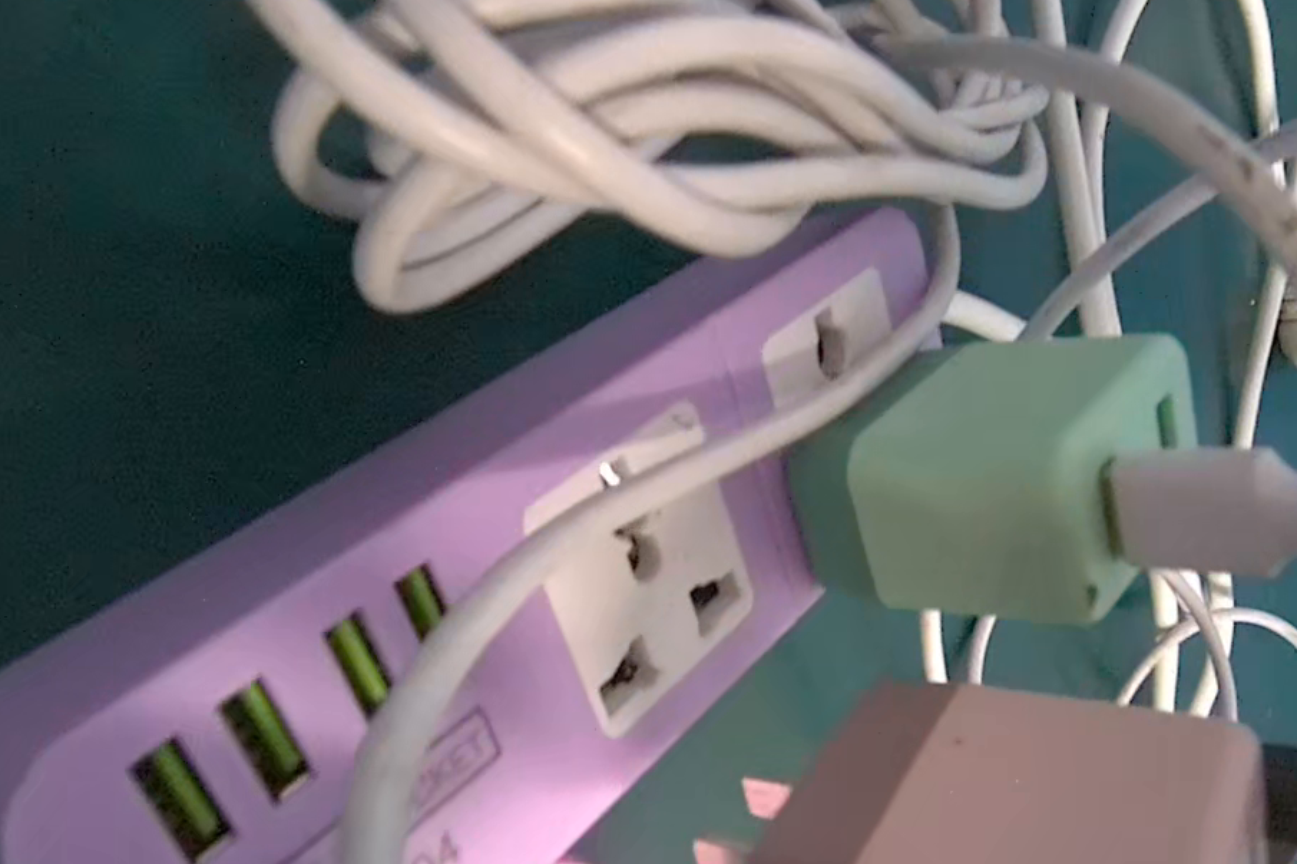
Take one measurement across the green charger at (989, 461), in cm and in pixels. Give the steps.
True size ~ 4.2 cm
Opposite edges: (989, 343), (989, 612)
Apparent size = 612 - 343 = 269 px
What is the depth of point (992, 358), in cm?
15.3
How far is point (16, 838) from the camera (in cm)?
8.6
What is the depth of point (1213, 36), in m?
0.323
